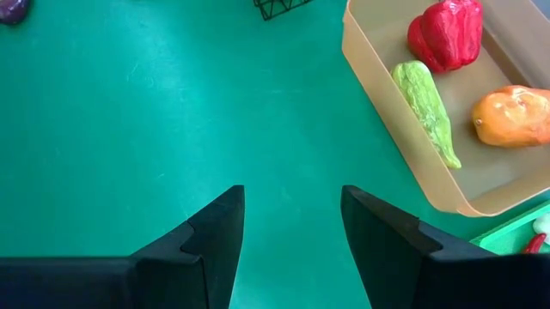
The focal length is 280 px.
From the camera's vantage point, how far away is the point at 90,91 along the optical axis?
34.3 centimetres

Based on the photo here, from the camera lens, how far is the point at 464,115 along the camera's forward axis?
32.5 centimetres

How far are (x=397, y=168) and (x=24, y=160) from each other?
42.3cm

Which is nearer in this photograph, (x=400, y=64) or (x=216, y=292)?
(x=216, y=292)

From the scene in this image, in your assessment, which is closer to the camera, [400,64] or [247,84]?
[400,64]

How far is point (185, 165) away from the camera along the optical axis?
31.3 centimetres

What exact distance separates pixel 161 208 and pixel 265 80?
0.624 feet

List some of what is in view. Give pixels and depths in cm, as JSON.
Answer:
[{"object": "tan tray", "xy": [391, 129], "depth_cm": 31.0}, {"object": "cucumber", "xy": [426, 108], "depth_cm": 28.0}, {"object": "red pepper", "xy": [447, 34], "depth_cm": 29.6}]

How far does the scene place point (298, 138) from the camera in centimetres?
32.1

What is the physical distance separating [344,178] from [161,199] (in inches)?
7.89

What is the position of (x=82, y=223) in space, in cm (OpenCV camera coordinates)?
(-20.4, 7.6, 29.5)

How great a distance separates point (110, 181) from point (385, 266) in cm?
31.3

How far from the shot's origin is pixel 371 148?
1.039 ft

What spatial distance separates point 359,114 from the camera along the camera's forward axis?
1.080 ft

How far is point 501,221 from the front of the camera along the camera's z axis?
0.288 meters

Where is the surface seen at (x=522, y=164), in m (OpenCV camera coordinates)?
(0.275, 0.013, 0.306)

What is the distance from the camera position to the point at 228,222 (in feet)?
0.251

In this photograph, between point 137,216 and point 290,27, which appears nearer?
point 137,216
